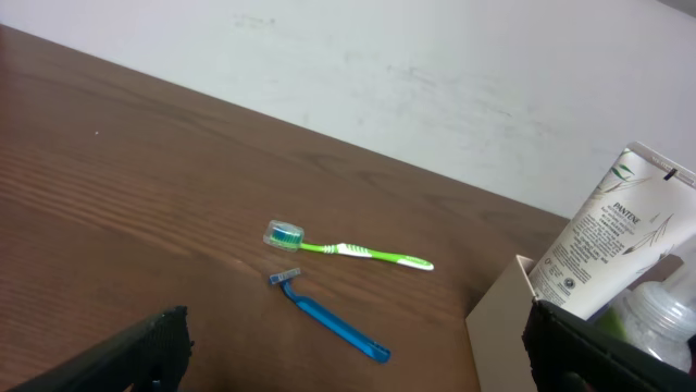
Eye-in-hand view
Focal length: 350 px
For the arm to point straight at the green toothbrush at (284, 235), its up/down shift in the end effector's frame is 11.1 cm down.
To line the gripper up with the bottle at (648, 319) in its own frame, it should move 20.5 cm to the right and 10.9 cm down.
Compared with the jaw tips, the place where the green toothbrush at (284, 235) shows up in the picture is higher.
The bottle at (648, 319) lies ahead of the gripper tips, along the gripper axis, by 10.9 cm.
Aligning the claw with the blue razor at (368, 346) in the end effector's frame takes 1.4 cm to the right and 15.7 cm down.
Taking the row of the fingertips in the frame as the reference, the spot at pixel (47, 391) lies below it.
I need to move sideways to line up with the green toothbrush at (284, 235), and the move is 6.4 cm to the left.
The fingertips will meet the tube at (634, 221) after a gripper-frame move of 18.6 cm to the right, 4.3 cm down and 12.8 cm forward.
